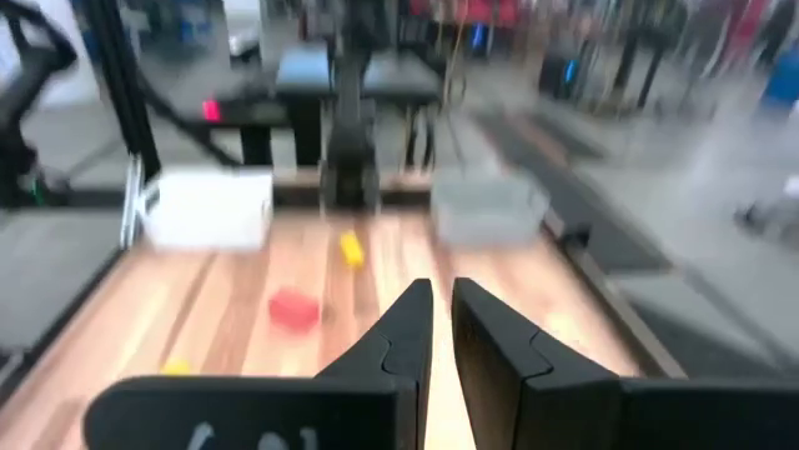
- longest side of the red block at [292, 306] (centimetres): 6.9
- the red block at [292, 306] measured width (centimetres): 4.7
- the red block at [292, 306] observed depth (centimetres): 52.6
